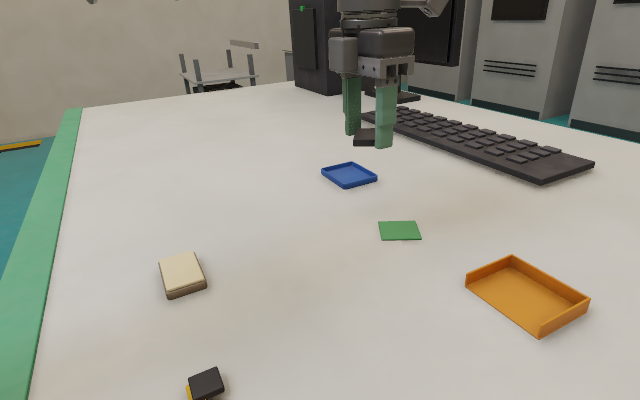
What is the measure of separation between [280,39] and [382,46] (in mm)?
4993

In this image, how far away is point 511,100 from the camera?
13.463 ft

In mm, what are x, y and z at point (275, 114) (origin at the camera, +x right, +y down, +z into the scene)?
(-152, -292, 1324)

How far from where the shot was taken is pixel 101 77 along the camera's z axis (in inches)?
166.84

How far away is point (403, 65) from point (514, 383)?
0.333 meters

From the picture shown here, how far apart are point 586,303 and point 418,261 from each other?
189mm

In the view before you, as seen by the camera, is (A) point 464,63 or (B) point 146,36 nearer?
(B) point 146,36

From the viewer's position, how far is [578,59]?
12.405ft

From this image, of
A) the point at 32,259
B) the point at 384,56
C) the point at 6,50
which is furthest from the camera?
the point at 6,50

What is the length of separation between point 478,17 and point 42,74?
4.766 metres

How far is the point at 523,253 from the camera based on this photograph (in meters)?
0.530

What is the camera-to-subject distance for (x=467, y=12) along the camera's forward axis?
435.9cm

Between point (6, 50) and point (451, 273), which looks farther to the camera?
point (6, 50)

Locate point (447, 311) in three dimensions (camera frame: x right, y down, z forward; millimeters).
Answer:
(144, 126, 437)

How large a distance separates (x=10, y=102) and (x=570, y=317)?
505.3 cm

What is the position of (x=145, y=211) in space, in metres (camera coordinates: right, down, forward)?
(-0.316, 0.021, 0.702)

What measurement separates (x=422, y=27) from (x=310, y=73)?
55.5 cm

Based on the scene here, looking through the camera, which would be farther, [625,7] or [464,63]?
[464,63]

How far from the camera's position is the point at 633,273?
481mm

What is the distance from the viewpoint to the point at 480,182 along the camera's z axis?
29.34 inches

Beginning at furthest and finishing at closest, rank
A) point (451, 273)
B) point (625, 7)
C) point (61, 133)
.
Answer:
point (625, 7)
point (61, 133)
point (451, 273)

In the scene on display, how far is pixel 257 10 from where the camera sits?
4720 millimetres

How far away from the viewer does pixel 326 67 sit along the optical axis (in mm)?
1504
